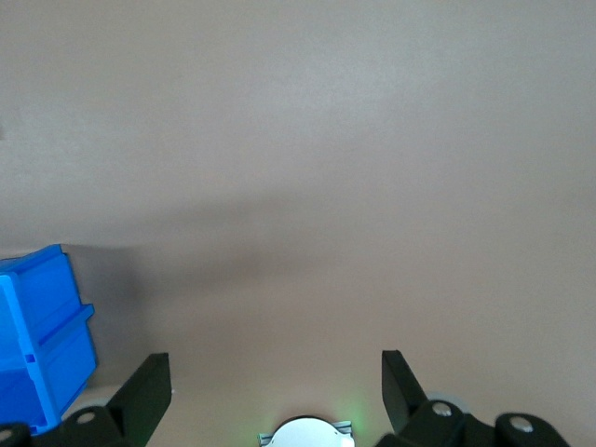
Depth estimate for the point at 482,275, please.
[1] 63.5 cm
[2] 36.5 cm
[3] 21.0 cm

1

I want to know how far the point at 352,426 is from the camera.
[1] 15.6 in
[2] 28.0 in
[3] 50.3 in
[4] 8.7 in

2

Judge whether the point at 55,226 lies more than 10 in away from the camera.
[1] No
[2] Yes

2

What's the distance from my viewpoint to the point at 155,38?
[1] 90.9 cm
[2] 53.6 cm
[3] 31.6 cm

2

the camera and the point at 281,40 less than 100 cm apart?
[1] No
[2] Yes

2

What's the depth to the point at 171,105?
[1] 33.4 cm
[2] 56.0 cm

2

